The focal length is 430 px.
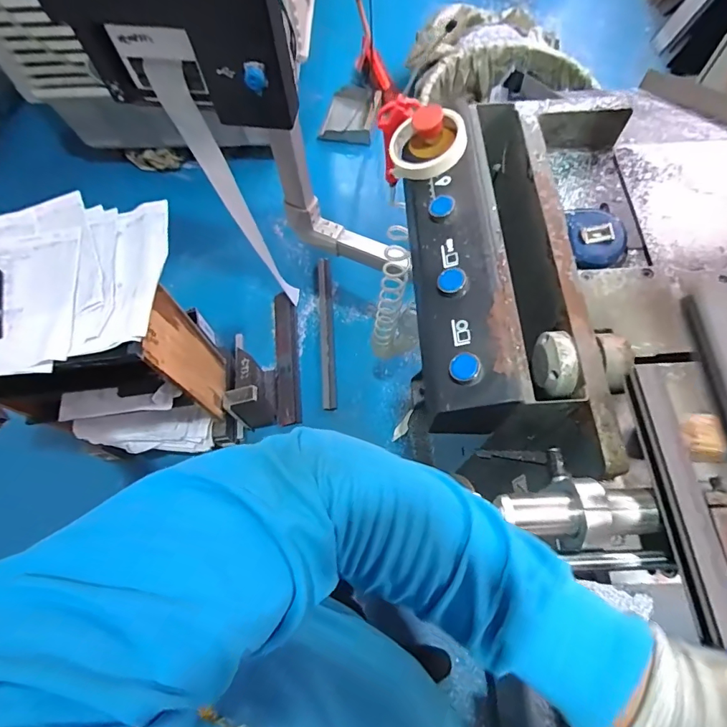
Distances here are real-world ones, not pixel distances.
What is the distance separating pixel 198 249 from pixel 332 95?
109.3 centimetres

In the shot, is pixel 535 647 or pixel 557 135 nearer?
pixel 535 647

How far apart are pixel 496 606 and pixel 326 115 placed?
8.063 ft

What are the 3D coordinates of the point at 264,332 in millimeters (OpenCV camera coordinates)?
(-406, -123, 1786)

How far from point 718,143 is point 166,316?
1.083 m

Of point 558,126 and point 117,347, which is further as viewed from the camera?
point 117,347

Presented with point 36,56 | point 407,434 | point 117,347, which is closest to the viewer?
point 117,347

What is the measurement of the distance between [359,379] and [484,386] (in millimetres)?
1175

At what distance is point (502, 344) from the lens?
0.432 metres

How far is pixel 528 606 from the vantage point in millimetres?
230

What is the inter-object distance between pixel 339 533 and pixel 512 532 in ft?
0.336

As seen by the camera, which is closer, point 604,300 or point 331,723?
point 331,723

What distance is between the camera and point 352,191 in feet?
6.692

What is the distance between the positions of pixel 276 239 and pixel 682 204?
1.576 metres

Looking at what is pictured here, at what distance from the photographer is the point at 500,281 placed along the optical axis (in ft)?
1.529

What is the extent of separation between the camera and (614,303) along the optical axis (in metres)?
0.500

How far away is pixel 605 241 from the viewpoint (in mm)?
523

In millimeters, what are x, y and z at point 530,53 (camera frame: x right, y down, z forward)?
(516, -954, 1398)

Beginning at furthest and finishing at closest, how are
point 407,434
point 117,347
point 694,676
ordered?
1. point 407,434
2. point 117,347
3. point 694,676

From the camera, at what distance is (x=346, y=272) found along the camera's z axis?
1.758 metres

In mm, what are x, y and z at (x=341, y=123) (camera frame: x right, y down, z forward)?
(-113, -1240, 2327)

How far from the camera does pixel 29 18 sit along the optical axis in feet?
5.194

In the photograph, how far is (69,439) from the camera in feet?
4.826
